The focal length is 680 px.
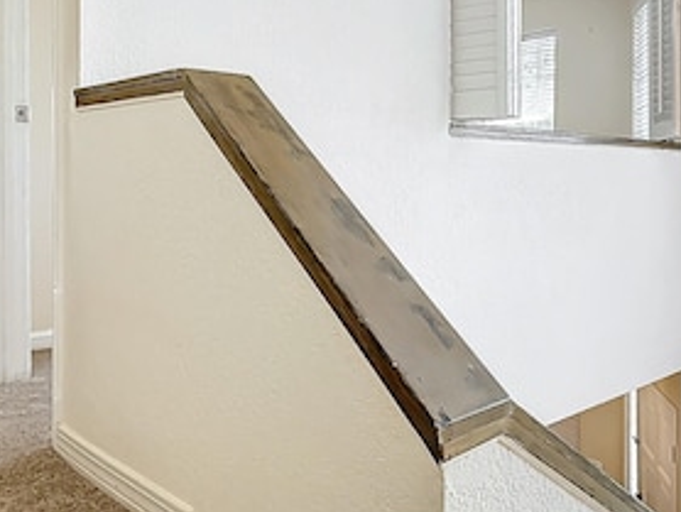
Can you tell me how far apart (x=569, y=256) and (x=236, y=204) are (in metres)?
2.17

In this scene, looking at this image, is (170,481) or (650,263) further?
(650,263)

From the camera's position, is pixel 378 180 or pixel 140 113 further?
pixel 378 180

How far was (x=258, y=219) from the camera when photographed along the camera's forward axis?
1.06 metres

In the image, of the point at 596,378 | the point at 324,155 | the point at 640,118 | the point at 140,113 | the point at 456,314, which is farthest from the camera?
the point at 640,118

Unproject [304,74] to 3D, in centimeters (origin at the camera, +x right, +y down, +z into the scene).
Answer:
(-9, -56, 205)

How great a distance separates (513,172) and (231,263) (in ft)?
5.80

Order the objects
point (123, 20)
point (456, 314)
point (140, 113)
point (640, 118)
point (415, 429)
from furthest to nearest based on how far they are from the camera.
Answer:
1. point (640, 118)
2. point (456, 314)
3. point (123, 20)
4. point (140, 113)
5. point (415, 429)

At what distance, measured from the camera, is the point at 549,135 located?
276 centimetres

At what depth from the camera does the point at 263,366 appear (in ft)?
3.57

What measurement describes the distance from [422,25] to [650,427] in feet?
12.3

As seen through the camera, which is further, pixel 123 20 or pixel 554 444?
pixel 123 20

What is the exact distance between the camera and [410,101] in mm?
2298

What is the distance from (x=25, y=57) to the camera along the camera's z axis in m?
2.45

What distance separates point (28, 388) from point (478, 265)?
1558 millimetres

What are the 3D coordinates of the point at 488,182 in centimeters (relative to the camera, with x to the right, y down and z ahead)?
(59, -29, 257)

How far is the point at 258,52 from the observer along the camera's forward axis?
6.37 feet

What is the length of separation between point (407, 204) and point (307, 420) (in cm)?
145

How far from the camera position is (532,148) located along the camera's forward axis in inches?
106

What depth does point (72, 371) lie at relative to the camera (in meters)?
1.79

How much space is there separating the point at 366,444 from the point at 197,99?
0.65 meters

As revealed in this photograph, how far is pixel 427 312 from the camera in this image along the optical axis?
91 cm

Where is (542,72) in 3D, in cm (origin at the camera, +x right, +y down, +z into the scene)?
(175, -159, 547)
